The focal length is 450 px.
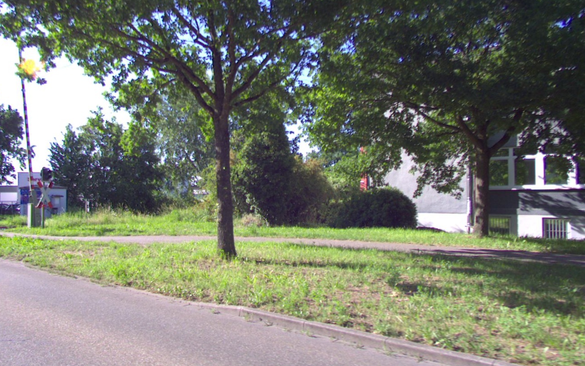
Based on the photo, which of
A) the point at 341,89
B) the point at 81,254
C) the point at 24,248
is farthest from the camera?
the point at 341,89

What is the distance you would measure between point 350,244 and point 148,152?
33250 millimetres

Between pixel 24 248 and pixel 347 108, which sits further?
pixel 347 108

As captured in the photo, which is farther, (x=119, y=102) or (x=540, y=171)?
(x=540, y=171)

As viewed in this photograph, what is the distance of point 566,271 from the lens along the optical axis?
9075 millimetres

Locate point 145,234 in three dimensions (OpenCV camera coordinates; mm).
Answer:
(-5810, 2006, 17146)

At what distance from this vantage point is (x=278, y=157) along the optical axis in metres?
21.4

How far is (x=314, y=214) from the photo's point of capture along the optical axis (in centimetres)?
3139

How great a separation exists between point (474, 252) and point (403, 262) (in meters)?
2.40

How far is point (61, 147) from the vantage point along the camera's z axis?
4005 cm

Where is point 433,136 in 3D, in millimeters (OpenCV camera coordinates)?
(3430, -1117, 11641)

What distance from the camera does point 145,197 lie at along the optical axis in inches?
1638

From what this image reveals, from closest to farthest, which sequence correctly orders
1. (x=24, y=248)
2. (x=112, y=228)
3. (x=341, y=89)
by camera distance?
(x=24, y=248) → (x=341, y=89) → (x=112, y=228)

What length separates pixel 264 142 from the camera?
70.3 feet

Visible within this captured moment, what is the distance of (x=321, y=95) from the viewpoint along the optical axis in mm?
15063

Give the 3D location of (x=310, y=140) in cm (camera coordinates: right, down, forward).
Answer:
(60, -147, 1603)

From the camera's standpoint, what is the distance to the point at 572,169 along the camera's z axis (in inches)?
746

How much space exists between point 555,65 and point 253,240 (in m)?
9.08

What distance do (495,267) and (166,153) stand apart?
138 ft

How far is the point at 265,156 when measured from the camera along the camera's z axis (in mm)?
21681

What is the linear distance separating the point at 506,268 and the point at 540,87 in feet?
14.9

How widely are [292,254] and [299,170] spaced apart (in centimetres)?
1441

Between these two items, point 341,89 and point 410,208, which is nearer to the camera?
point 341,89
